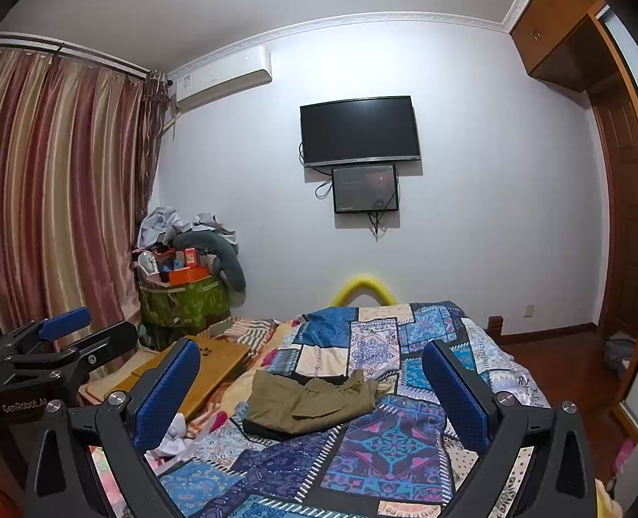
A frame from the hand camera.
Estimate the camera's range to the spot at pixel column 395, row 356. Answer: The photo places the spot at pixel column 395, row 356 at a depth of 0.79 m.
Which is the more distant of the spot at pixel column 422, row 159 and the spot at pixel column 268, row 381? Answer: Of the spot at pixel column 422, row 159 and the spot at pixel column 268, row 381, the more distant from the viewpoint is the spot at pixel column 422, row 159.
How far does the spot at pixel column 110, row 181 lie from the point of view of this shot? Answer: Relative to the camera, the spot at pixel column 110, row 181 sits at a depth of 1.43 m.
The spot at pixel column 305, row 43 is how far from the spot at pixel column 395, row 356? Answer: The distance separating the spot at pixel column 395, row 356 and the spot at pixel column 305, row 43 is roughly 2.11 m.
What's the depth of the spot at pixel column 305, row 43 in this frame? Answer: Looking through the camera, the spot at pixel column 305, row 43 is about 1.51 m away.
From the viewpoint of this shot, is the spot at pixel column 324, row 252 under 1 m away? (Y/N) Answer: N
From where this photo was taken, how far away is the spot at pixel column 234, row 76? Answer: The depth of the spot at pixel column 234, row 76 is 1.55 m.
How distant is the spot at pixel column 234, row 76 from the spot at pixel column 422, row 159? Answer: distance from the spot at pixel column 422, row 159 to the spot at pixel column 234, row 76 is roughly 1.47 m
